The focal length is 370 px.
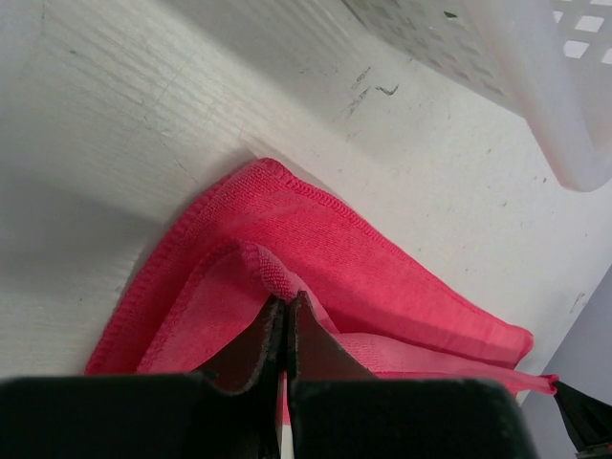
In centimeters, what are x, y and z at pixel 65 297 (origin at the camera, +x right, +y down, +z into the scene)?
(-9.2, 2.4, 13.7)

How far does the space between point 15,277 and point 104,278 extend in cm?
2.7

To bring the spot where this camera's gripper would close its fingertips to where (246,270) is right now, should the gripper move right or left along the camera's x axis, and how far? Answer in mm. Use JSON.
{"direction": "left", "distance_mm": 21}

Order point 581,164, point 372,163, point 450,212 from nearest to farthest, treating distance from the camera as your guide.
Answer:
point 581,164 < point 372,163 < point 450,212

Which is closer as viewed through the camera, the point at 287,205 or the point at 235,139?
the point at 235,139

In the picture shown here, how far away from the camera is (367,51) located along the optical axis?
173mm

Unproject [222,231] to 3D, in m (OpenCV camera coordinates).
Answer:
(-0.039, 0.000, 0.162)

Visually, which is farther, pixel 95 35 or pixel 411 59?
pixel 411 59

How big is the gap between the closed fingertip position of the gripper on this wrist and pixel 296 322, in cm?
4.3

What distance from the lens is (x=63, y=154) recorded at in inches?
4.67

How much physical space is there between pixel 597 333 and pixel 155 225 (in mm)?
903

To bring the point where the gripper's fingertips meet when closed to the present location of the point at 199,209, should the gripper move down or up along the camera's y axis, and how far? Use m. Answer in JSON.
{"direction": "up", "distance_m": 0.034}

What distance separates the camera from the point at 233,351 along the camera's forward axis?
8.6 centimetres

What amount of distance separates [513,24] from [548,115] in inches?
1.15

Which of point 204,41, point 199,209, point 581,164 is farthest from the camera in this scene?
point 199,209

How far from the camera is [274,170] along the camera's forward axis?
162 mm

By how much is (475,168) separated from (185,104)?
0.22 meters

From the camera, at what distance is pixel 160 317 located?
0.525 ft

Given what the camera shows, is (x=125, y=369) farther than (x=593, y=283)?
No

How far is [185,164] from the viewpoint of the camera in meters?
0.14

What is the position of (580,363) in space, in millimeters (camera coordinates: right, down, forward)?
(548, 268, 751)

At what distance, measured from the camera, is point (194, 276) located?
0.523ft

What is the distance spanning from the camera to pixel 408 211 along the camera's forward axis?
24.4 centimetres

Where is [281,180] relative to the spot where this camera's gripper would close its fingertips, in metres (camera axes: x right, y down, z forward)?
(-0.005, -0.048, 0.018)

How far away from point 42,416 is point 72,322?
132 mm

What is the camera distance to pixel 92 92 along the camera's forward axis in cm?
11.6

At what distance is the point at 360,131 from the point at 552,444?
0.87 meters
